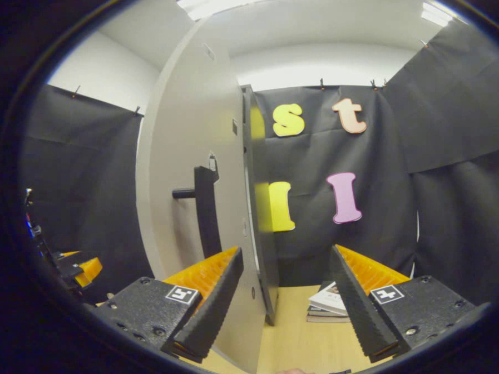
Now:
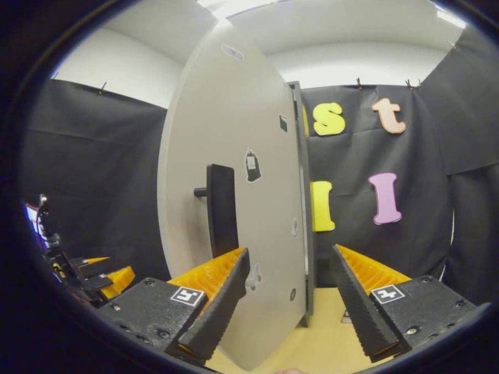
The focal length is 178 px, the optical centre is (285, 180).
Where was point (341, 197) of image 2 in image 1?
[300, 197]
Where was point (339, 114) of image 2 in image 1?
[299, 115]
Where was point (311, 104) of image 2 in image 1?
[271, 105]
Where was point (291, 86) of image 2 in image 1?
[243, 89]
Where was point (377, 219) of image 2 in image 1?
[336, 219]
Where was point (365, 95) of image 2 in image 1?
[326, 96]
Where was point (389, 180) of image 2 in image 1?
[347, 179]
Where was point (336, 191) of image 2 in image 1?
[295, 191]
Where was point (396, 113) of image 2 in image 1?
[357, 113]
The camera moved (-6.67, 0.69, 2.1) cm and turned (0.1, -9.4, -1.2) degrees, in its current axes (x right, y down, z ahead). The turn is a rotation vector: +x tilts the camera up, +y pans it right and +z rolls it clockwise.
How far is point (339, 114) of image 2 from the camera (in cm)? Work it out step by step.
Match in image 1: (299, 115)
Lens distortion: too large to triangulate
Depth by eye: about 97.4 cm
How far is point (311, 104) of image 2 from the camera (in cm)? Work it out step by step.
Match in image 1: (271, 105)
Lens distortion: too large to triangulate
Depth by eye: about 102.3 cm
